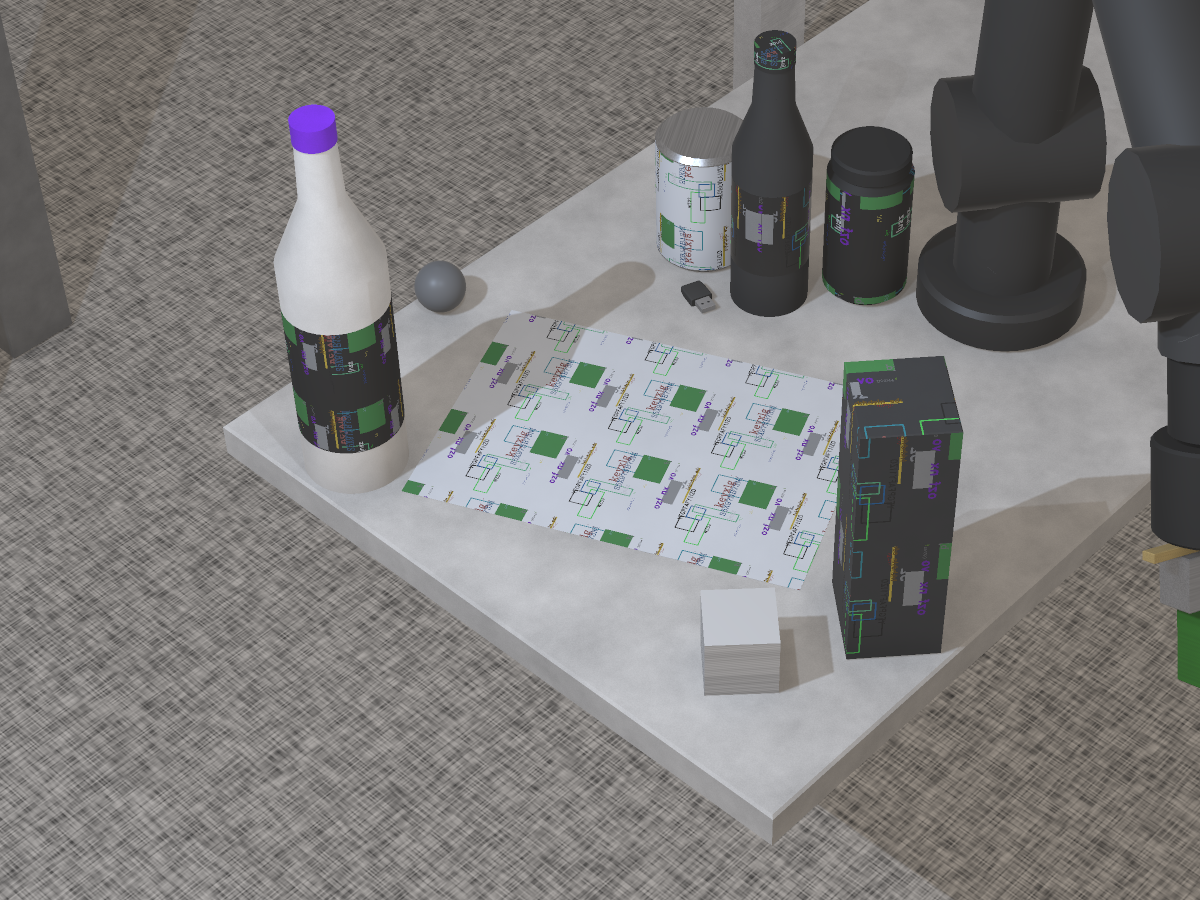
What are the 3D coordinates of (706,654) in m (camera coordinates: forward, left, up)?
(1.580, -0.069, -0.132)

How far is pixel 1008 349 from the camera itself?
6.028 feet

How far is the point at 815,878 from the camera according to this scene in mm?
2486

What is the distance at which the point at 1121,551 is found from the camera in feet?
9.20

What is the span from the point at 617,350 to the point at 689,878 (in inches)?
32.16

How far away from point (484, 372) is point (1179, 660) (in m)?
0.62

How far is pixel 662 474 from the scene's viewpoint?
5.769ft

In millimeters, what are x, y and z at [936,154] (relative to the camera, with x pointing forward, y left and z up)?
(1810, -248, 218)

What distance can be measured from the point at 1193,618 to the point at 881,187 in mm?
511

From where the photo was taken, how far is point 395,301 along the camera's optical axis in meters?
3.16

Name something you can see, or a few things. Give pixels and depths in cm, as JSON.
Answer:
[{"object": "block", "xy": [739, 641], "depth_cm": 157.6}]

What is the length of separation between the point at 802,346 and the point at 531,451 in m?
0.23

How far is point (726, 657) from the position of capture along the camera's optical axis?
5.191 feet

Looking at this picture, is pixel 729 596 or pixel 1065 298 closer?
pixel 729 596

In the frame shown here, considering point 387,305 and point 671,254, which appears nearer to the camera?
point 387,305

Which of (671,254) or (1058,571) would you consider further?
(671,254)

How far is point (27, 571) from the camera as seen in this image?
9.279ft

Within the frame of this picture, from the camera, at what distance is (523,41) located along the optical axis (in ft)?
11.73
